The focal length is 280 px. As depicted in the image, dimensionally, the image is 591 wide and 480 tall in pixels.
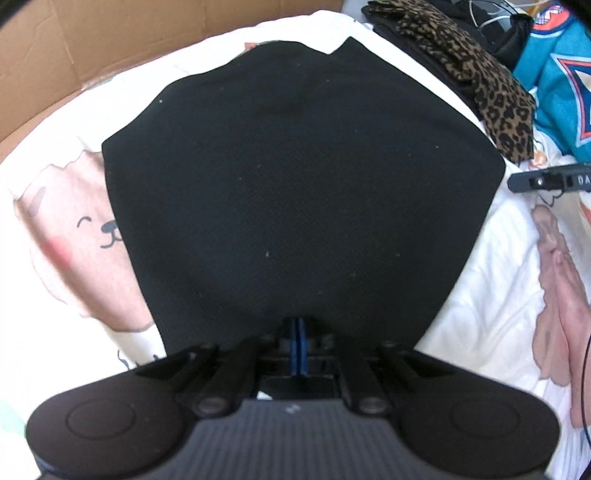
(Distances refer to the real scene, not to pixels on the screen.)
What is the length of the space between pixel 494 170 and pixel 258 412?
0.30 metres

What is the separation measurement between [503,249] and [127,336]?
32.6 centimetres

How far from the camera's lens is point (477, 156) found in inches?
8.55

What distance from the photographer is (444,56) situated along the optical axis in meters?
0.26

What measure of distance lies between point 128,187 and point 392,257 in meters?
0.19

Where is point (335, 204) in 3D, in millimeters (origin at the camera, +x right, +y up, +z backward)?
(27, 34, -173)

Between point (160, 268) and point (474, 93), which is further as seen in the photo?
point (474, 93)

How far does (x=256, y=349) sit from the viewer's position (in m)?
0.09

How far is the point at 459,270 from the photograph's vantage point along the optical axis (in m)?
0.19

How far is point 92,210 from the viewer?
17.3cm

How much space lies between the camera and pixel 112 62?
0.765 ft

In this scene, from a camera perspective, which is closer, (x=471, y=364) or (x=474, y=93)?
(x=471, y=364)

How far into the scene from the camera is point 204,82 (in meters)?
0.19

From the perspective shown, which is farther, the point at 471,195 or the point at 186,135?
the point at 471,195

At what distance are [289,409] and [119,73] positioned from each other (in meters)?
0.40

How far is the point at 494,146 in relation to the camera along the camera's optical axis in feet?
0.74

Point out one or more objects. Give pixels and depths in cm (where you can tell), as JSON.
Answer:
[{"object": "teal jersey", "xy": [558, 85]}, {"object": "brown cardboard sheet", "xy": [92, 52]}, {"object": "flat black knit garment", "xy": [296, 192], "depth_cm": 16.9}, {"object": "white printed bedsheet", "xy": [477, 295], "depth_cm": 18.6}, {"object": "folded leopard-print cloth", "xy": [477, 78], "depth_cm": 23.7}]

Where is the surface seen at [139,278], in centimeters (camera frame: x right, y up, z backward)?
(-10.3, -1.5, -15.8)
